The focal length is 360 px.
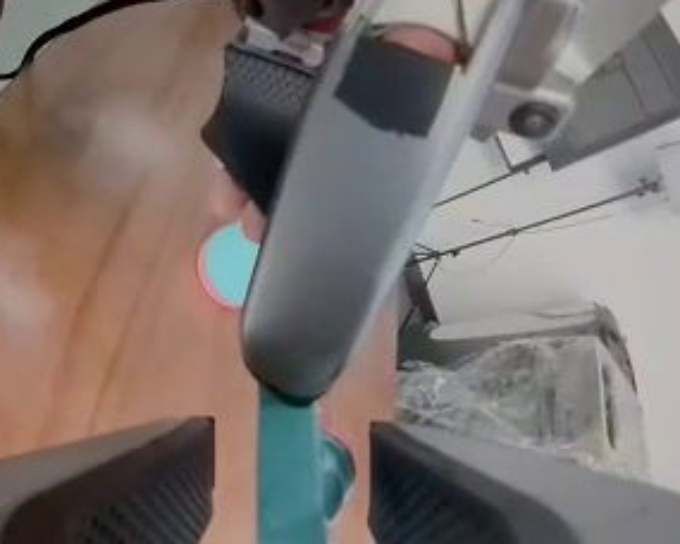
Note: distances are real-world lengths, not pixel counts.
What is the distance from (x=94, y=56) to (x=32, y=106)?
0.10m

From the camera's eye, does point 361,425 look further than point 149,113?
Yes

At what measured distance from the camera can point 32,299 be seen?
0.21m

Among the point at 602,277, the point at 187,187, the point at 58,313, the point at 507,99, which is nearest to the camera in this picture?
the point at 507,99

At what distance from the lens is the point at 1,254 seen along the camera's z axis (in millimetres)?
197

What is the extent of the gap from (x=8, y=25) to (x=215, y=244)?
1.32 m

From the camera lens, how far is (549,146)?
1275mm

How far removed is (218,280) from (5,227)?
0.607ft

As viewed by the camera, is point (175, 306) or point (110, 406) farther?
point (175, 306)

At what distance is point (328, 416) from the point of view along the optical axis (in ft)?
1.35

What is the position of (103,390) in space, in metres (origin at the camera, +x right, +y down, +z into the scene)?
(-0.178, 0.095, 0.237)

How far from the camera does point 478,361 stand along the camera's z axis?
0.76 metres

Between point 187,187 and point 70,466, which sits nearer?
point 70,466

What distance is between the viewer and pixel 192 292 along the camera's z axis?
318 millimetres

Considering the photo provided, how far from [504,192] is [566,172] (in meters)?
0.27

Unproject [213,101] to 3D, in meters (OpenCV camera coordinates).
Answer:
(-0.152, -0.209, 0.393)

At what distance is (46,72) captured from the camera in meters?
0.24

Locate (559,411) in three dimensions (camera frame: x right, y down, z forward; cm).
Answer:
(33.7, 21.5, 50.6)

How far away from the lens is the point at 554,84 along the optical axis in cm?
11.8

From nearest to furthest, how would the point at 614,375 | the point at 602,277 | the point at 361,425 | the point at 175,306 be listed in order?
the point at 175,306 → the point at 361,425 → the point at 614,375 → the point at 602,277

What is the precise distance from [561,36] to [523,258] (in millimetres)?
1641

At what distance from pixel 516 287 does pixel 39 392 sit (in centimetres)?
174.9

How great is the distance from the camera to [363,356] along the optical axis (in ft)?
1.60
